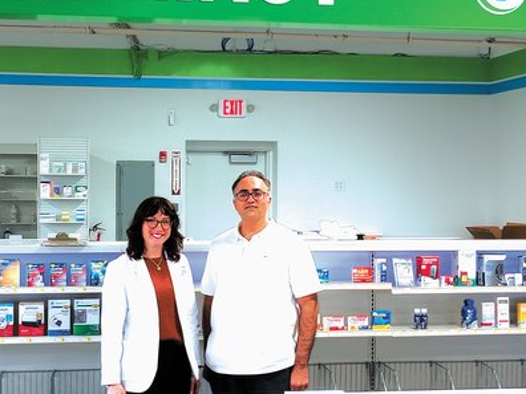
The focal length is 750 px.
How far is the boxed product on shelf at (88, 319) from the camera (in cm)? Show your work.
Edges: (86, 298), (86, 336)
True span ≈ 26.4 cm
Apparent span = 336 − 298 = 38 px
Depth = focal length × true span ÷ apparent span = 750 × 26.4 ÷ 38 = 521.1 cm
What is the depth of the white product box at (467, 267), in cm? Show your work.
Edges: (466, 249), (466, 286)
True span ≈ 27.1 cm
Apparent span = 286 − 249 = 37 px
Depth = focal length × true span ÷ apparent span = 750 × 27.1 ÷ 37 = 549.3 cm
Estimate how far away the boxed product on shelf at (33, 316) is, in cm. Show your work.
Edges: (31, 301), (31, 336)
True span ≈ 24.2 cm
Apparent span = 336 − 301 = 35 px
Depth = focal length × true span ÷ apparent span = 750 × 24.2 ÷ 35 = 518.6 cm
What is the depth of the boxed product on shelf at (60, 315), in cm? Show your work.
Edges: (59, 299), (59, 336)
True span ≈ 25.6 cm
Apparent span = 336 − 299 = 37 px
Depth = focal length × true span ÷ apparent span = 750 × 25.6 ÷ 37 = 518.9 cm
